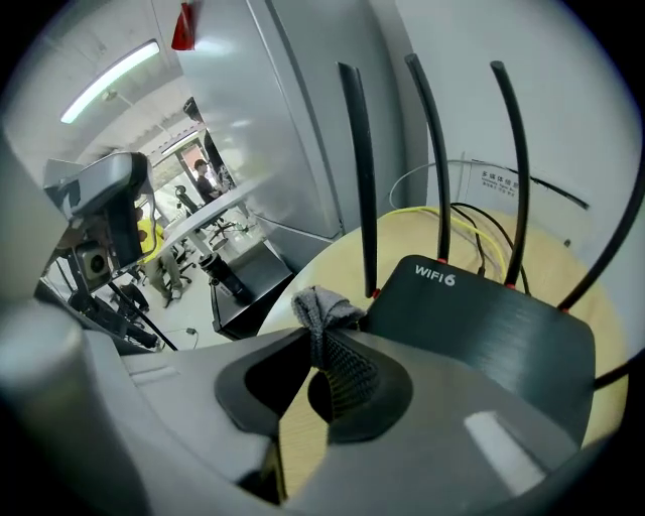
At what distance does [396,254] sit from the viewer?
0.21m

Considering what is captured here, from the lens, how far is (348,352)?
0.07 metres

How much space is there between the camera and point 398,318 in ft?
0.36

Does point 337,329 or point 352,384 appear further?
point 337,329

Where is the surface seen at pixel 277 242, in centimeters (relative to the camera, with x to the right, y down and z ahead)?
(-18.8, -5.0, 64.4)

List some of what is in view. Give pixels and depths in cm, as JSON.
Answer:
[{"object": "small grey cloth", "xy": [323, 305], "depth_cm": 10.5}]

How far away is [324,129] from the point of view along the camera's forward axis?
23.6 cm

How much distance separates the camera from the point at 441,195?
0.10m

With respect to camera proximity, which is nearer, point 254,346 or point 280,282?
point 254,346

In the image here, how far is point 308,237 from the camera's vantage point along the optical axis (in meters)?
0.40

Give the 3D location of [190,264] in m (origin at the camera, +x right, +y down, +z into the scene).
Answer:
(-2.155, 0.176, 2.074)

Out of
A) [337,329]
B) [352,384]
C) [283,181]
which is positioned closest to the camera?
[352,384]

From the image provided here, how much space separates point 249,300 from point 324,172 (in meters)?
0.52

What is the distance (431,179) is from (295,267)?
0.61 meters

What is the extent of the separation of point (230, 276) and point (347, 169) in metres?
0.55

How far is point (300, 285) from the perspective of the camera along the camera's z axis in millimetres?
224

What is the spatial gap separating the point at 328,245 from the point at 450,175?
0.36m

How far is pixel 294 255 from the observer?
0.58 meters
